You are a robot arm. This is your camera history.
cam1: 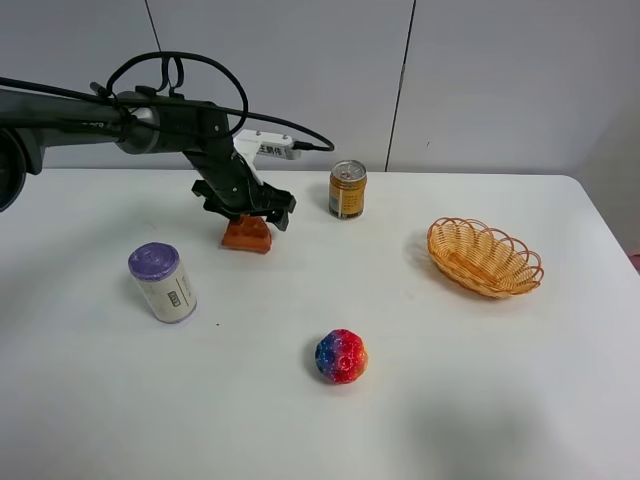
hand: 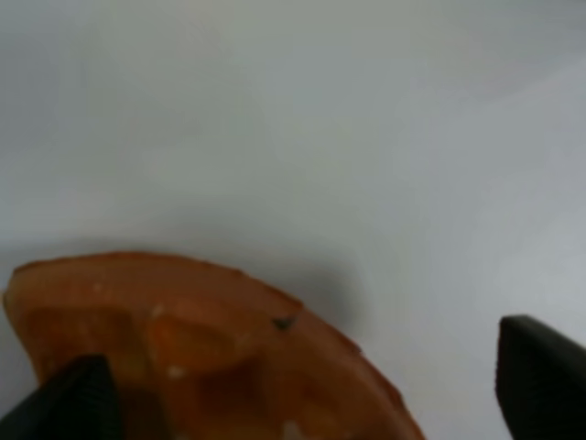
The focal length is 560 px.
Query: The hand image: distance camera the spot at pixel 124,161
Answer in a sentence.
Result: The camera is 14.8 cm from the spot at pixel 124,161.
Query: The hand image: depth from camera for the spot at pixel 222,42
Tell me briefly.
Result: About 14.7 cm.
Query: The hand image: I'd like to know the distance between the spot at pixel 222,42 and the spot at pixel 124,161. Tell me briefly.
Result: Roughly 4.1 cm in a straight line.
